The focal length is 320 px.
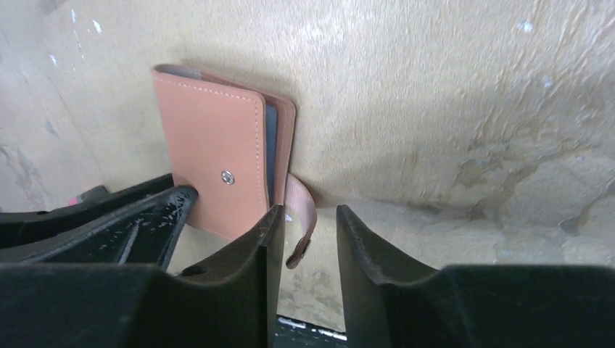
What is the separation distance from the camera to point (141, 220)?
0.176 m

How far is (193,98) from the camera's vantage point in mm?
154

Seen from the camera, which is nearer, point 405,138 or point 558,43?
point 558,43

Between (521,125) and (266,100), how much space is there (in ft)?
0.347

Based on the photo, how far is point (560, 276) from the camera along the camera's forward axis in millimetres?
34

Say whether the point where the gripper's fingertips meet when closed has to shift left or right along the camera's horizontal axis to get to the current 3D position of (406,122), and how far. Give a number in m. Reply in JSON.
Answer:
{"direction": "right", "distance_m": 0.040}

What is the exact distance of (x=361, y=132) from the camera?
0.465 feet

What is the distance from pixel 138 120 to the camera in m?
0.216

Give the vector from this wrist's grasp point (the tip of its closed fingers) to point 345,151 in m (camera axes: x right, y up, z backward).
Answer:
(0.017, 0.029, -0.001)

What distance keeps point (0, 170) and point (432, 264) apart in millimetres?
535

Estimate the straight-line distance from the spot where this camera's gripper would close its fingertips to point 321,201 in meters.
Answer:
0.024

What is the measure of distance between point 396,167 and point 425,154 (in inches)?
0.56

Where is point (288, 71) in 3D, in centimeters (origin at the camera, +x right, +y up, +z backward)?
(-1.2, 5.0, -14.4)

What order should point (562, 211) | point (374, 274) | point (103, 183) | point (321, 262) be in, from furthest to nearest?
point (103, 183)
point (321, 262)
point (562, 211)
point (374, 274)

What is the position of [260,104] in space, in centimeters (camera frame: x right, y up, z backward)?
(-2.3, 3.3, -13.8)

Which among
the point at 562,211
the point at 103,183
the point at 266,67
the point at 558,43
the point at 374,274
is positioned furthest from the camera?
the point at 103,183

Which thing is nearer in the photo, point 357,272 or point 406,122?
point 357,272

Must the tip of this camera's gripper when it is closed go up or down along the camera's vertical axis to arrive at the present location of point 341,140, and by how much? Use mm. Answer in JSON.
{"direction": "up", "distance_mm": 34}

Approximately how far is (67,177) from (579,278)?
0.403m

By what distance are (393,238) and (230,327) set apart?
11.8 cm

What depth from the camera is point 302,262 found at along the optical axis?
206 mm

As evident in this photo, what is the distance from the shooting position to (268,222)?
11.7 centimetres

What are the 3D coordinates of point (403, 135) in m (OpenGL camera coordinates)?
(0.038, 0.019, -0.133)

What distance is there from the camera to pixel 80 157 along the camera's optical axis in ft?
0.934

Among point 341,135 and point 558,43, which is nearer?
point 558,43

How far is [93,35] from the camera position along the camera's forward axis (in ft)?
0.641

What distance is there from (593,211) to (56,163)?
417 millimetres
